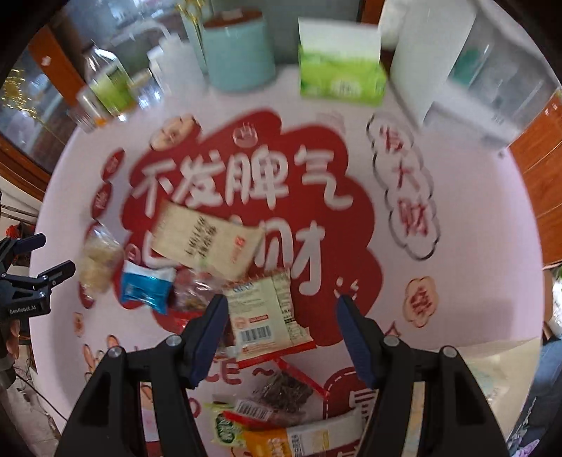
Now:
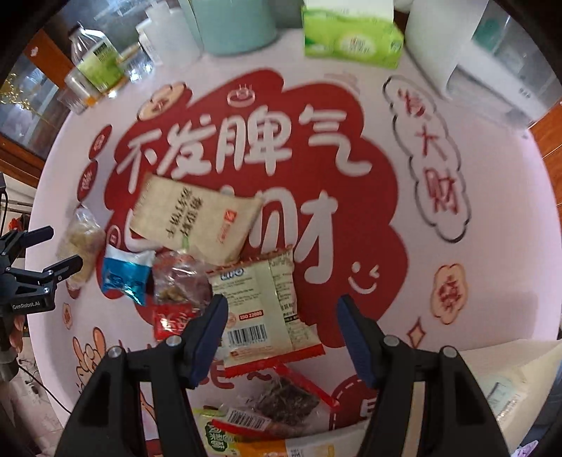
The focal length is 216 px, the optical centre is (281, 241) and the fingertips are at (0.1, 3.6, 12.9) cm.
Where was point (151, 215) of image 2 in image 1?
[171, 238]
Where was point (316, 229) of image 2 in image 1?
[307, 252]
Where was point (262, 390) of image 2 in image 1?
[266, 382]
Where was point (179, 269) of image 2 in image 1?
[199, 283]
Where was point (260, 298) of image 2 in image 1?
[266, 305]
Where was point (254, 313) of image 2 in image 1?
[261, 317]
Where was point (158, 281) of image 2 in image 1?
[180, 293]
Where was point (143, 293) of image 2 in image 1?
[164, 304]
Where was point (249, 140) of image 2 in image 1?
[253, 177]
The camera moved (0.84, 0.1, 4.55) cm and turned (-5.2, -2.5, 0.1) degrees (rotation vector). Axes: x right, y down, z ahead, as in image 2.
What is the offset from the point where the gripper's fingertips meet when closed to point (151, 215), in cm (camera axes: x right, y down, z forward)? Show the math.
Same point in image 1: (171, 238)
Lens distortion: too large to triangulate
Estimated depth ≈ 16.8 cm
Right of the camera ≈ -11.7 cm
Down from the camera ≈ -2.4 cm
From the fingertips = (right, down, depth) − fingertips = (-11.7, -2.4, 16.8) − (0.1, 3.6, 12.9) = (-11.8, -6.0, 3.9) cm
If I closed now, would that point be between the fingertips? no
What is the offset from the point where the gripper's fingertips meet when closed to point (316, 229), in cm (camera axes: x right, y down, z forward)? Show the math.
Same point in image 1: (307, 252)
Lens distortion: small
With the camera's turn undone = (307, 252) rotated by (5.2, 2.5, -0.1) degrees = (317, 232)
Shift in y = 232 − 229 = 3 px, too small to triangulate
Estimated depth ≈ 16.7 cm
Right of the camera = (x − centre x) × depth / focal length = (316 − 281) × 16.7 / 216 = 2.7 cm
Down from the camera = (y − centre y) × depth / focal length = (229 − 241) × 16.7 / 216 = -0.9 cm
From the fingertips = (right, down, depth) − fingertips = (2.7, -0.9, 16.7) − (0.1, 3.6, 12.9) = (2.6, -4.5, 3.8) cm
If I closed now, would that point be between the fingertips? no
